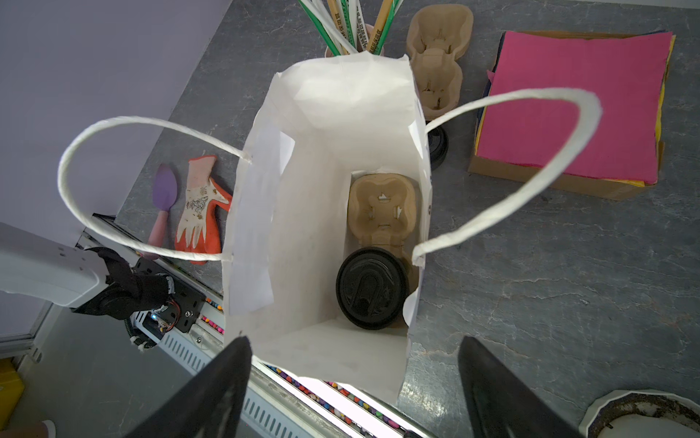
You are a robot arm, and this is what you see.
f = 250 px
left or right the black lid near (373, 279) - right
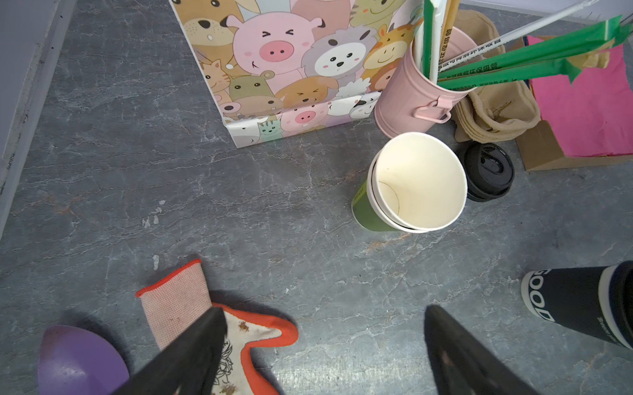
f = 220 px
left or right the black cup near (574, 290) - right
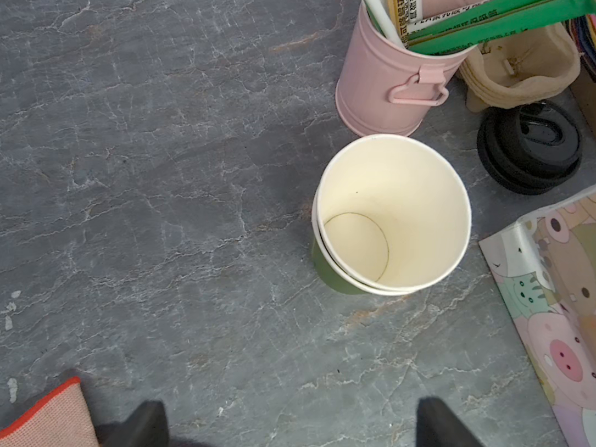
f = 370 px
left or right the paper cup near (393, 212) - right
